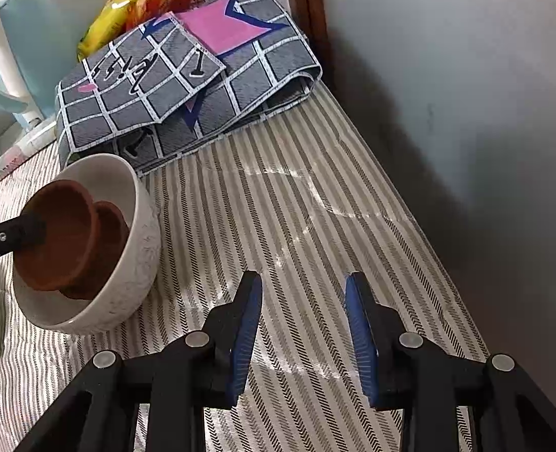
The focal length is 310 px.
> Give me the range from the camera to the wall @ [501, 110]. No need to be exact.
19 cm
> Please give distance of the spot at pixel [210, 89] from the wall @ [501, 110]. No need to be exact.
25 cm
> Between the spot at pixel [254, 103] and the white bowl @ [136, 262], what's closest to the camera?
The white bowl @ [136, 262]
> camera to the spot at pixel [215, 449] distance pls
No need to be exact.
14 cm
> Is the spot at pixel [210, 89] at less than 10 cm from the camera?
No
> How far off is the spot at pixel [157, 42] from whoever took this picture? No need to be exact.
26 cm
